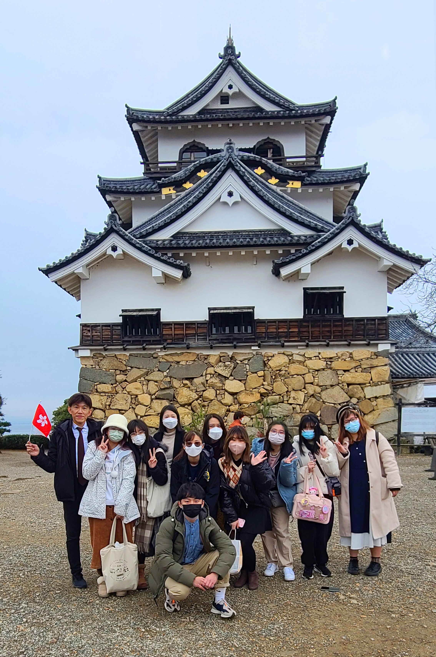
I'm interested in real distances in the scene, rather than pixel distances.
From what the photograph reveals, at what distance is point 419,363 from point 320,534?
1380cm

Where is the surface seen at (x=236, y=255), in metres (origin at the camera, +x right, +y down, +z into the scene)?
(0.46, -1.80, 12.48)

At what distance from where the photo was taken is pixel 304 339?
12227 mm

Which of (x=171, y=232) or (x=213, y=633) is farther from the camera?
(x=171, y=232)

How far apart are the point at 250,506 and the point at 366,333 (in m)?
8.48

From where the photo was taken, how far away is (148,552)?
450 centimetres

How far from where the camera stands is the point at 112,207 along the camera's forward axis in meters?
15.3

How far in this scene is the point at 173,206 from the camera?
46.5 ft

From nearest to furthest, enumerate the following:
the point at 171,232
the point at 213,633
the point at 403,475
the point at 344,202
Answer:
the point at 213,633 → the point at 403,475 → the point at 171,232 → the point at 344,202

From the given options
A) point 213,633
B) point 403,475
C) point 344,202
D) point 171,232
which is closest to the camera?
point 213,633

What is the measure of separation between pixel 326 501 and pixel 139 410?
322 inches

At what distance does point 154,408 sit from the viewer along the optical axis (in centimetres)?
1220

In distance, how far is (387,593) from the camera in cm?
445

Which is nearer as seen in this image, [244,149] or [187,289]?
[187,289]

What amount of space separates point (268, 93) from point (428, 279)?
26.2 feet

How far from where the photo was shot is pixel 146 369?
12.3 m

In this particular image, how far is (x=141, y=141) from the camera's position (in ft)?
54.3

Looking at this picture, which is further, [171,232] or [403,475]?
[171,232]

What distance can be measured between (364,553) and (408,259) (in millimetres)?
7920

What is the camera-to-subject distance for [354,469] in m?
4.92

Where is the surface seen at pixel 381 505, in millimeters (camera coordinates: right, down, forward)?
(1562, 1693, 4797)

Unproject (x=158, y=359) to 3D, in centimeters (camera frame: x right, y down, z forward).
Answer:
(-146, 77, 1235)

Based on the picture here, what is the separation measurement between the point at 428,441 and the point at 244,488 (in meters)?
12.1
